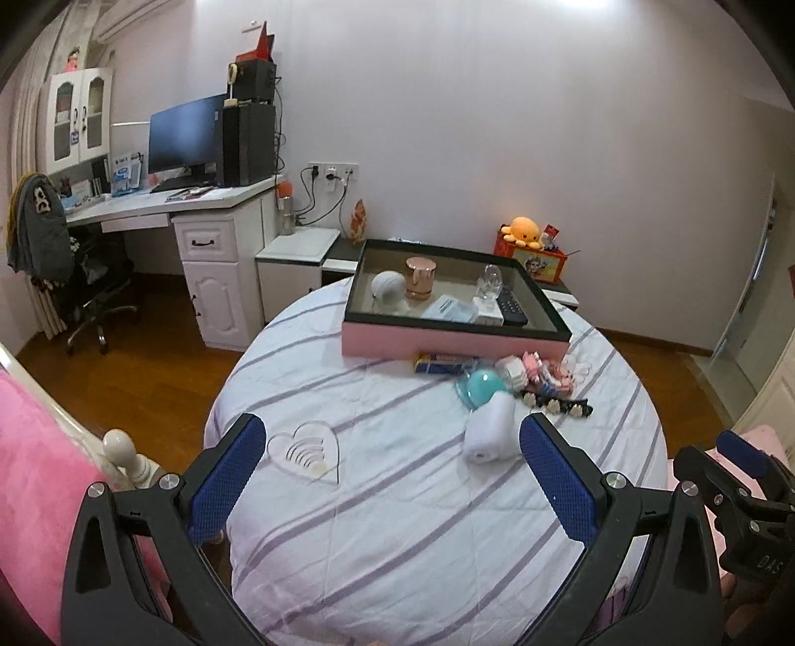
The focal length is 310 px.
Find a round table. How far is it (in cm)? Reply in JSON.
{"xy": [398, 522], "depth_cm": 20.0}
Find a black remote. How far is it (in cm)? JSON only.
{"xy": [512, 311], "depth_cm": 43.2}
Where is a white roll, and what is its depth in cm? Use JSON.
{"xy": [492, 435], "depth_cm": 23.3}
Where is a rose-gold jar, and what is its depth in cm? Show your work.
Pixel: (420, 279)
Edges: (421, 257), (421, 299)
Apparent size = 299 - 257 = 42 px
Physical size ≈ 6.5 cm
Depth = focal length · physical size / apparent size = 310 · 6.5 / 42 = 48.0 cm
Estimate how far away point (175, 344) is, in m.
1.320
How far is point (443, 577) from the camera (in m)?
0.162
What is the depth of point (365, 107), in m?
1.151
